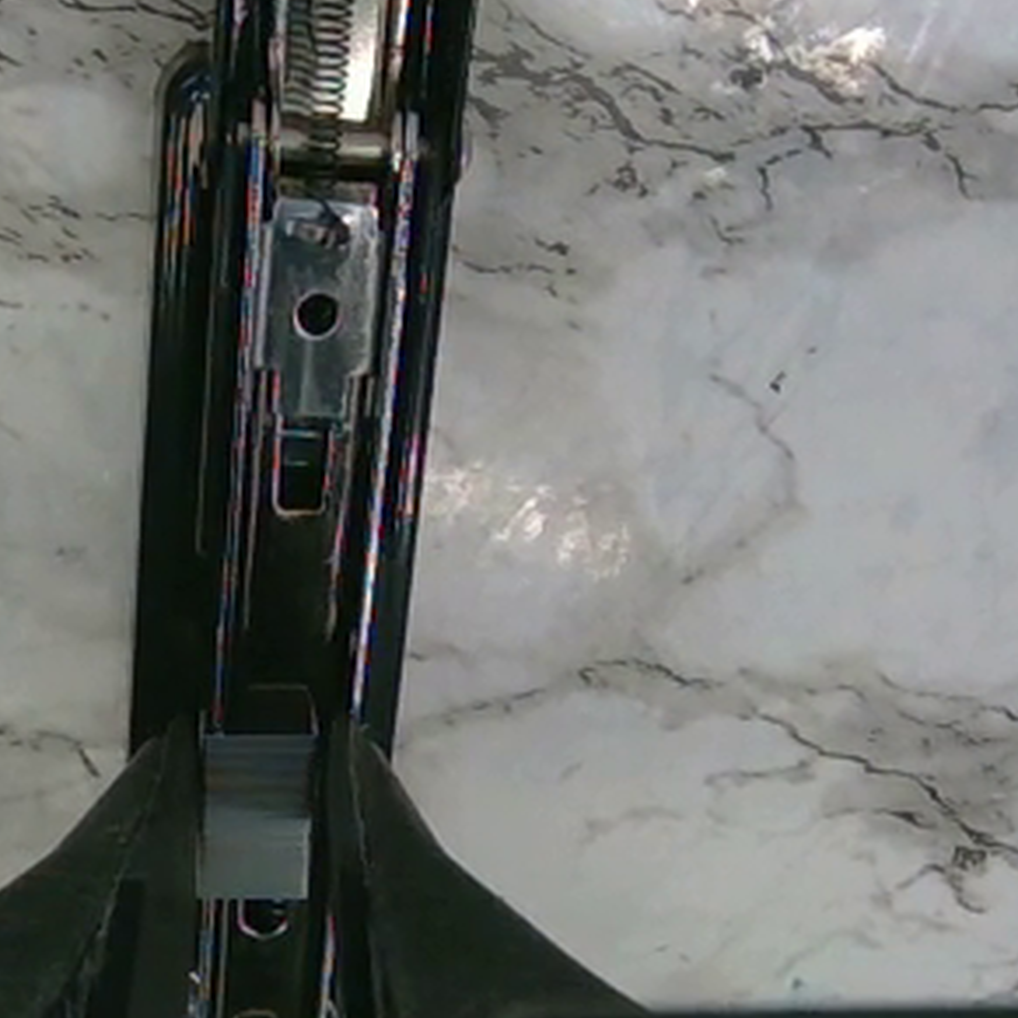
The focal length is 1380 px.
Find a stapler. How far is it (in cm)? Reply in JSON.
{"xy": [327, 337], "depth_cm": 13.5}
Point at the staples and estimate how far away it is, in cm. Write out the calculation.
Location: (257, 823)
Endpoints: (254, 902), (259, 737)
Size in the image = sqrt((259 - 254)**2 + (902 - 737)**2) = 165 px
Real size ~ 1.9 cm
Depth = focal length * real size / size in the image = 1380 * 1.9 / 165 = 15.9 cm
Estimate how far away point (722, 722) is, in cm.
19.2
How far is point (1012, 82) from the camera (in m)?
0.15
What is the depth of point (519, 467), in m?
0.17
